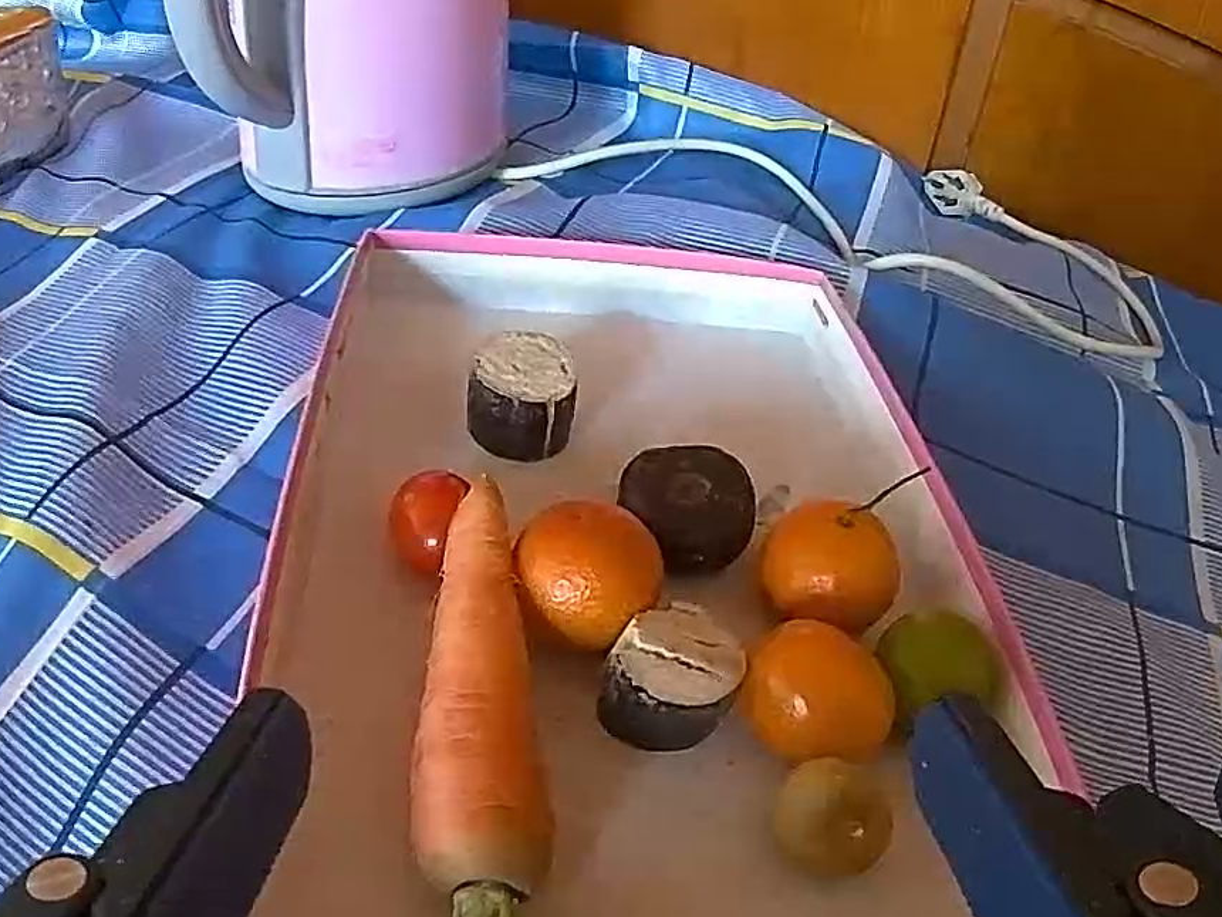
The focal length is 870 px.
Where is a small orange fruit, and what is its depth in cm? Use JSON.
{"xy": [588, 566], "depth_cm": 20.6}
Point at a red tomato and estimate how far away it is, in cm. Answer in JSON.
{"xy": [422, 508], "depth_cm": 22.4}
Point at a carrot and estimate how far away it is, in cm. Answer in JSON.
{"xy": [478, 778], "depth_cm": 16.3}
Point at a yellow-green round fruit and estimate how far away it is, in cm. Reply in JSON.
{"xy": [937, 656], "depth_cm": 20.5}
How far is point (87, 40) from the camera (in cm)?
58.8
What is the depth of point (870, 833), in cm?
17.4
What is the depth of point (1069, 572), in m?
0.281
